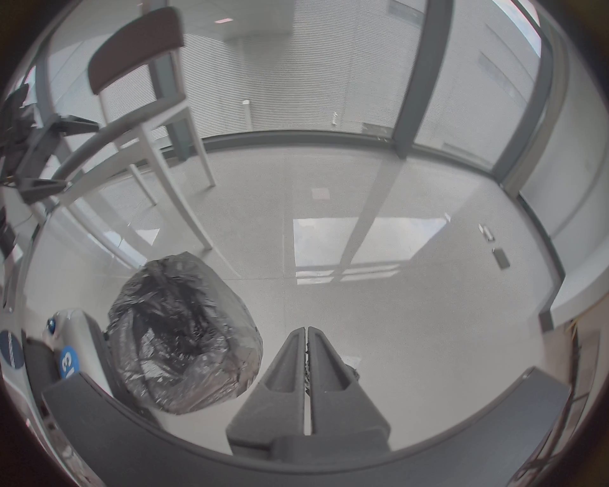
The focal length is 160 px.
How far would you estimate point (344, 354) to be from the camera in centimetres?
35.9

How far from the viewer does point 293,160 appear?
822 millimetres

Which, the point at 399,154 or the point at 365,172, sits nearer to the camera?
the point at 365,172

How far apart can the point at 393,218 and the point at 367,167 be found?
38.1 cm

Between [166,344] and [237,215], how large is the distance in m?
0.484

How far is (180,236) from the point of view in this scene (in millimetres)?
538

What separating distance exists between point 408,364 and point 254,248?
1.890 feet

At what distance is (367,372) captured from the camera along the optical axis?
1.088ft

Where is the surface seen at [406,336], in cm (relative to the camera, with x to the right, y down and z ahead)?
(29.1, 26.1, 37.8)

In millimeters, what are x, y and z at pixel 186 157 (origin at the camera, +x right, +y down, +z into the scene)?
(-746, -551, 833)

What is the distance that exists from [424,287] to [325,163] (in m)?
0.731

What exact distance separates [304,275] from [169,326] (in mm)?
355

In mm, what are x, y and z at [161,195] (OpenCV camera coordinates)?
(-734, -252, 668)

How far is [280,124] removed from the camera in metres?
0.896

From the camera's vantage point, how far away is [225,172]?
0.753m

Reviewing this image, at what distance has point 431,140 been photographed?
3.130ft

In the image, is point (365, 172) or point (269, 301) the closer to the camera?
point (269, 301)

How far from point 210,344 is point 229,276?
1.053 ft

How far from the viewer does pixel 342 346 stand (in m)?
0.370

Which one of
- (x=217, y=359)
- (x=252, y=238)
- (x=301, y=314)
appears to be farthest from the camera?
(x=252, y=238)

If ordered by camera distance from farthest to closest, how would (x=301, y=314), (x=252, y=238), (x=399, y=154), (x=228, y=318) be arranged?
(x=399, y=154) > (x=252, y=238) > (x=301, y=314) > (x=228, y=318)

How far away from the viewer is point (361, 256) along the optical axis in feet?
1.704

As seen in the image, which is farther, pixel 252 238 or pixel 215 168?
pixel 215 168
